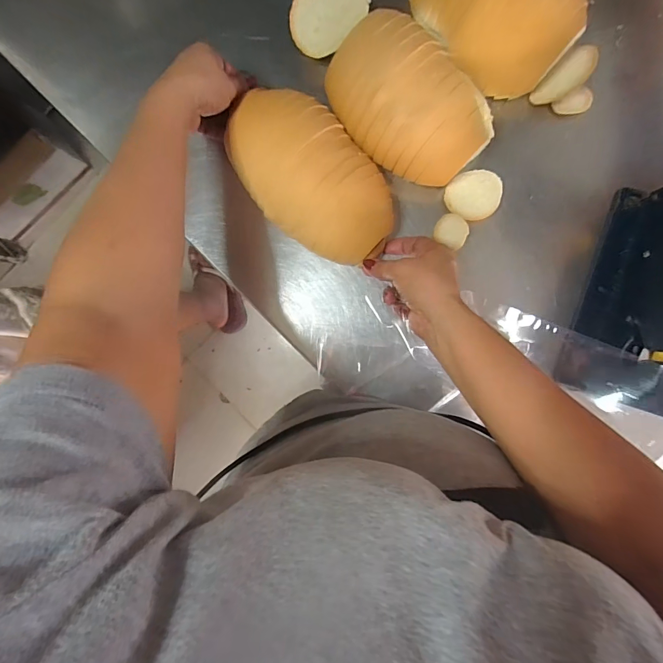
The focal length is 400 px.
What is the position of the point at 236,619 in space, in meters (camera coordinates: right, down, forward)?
(-0.035, 0.108, 0.150)

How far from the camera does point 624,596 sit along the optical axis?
0.571ft

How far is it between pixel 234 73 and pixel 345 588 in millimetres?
445

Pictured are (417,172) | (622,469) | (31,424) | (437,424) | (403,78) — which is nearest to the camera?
(31,424)

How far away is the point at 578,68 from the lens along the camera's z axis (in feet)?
1.298

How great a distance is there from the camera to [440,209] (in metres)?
0.439

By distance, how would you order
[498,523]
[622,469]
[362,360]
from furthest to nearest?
1. [362,360]
2. [622,469]
3. [498,523]

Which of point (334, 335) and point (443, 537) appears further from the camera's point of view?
point (334, 335)

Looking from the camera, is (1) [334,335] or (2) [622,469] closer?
(2) [622,469]

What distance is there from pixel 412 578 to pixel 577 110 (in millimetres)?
472

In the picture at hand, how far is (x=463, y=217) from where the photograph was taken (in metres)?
0.427

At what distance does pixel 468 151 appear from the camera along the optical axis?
1.274 ft

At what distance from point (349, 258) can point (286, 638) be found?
324mm

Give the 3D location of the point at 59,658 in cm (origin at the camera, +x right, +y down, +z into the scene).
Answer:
(-8.1, 9.8, 12.0)

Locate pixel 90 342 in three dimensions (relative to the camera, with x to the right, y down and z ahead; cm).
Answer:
(-14.2, 0.7, 23.5)

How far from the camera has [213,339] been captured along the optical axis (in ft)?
3.884

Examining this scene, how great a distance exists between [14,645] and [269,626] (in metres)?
0.080

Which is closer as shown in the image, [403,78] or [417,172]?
[403,78]

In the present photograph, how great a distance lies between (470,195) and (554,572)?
0.355 metres

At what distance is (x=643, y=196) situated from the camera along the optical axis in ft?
1.360

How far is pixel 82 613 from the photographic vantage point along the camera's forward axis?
0.437ft

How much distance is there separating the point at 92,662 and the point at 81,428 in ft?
0.294

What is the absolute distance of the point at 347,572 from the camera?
6.82 inches
